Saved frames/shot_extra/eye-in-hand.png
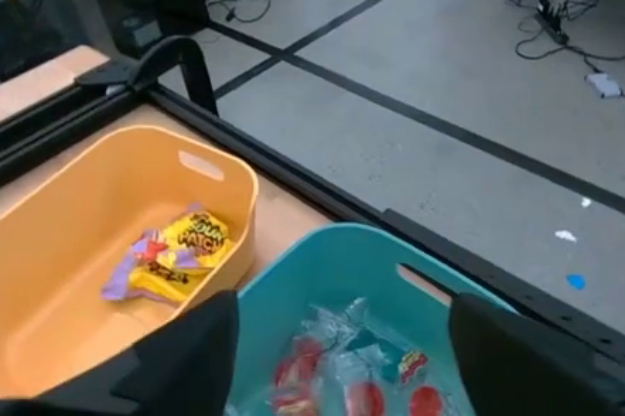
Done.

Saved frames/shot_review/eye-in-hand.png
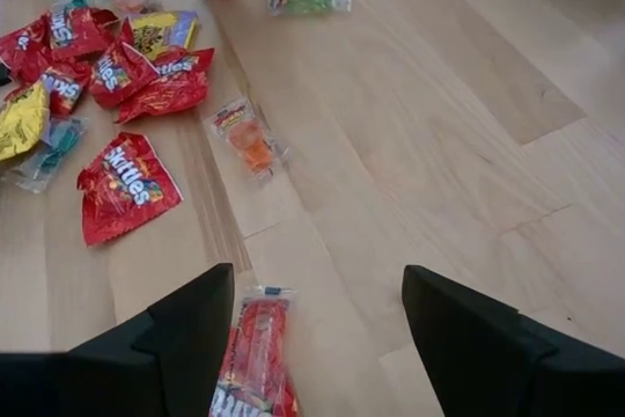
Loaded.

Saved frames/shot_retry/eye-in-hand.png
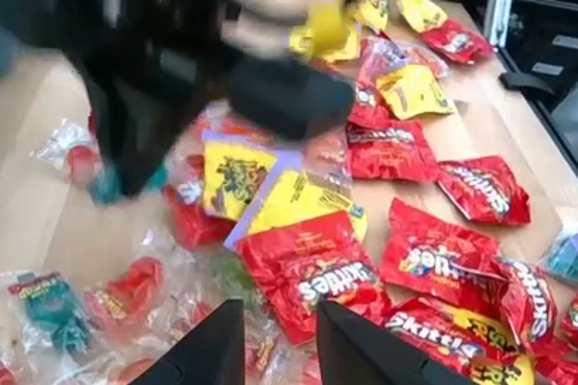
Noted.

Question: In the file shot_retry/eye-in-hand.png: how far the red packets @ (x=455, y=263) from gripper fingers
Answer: 8.8 inches

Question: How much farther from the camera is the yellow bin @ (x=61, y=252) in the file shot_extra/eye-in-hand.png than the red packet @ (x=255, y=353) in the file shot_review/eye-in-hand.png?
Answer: 5.7 inches

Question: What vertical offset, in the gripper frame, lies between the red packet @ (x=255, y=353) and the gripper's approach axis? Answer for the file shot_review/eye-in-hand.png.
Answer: Down 3.3 inches

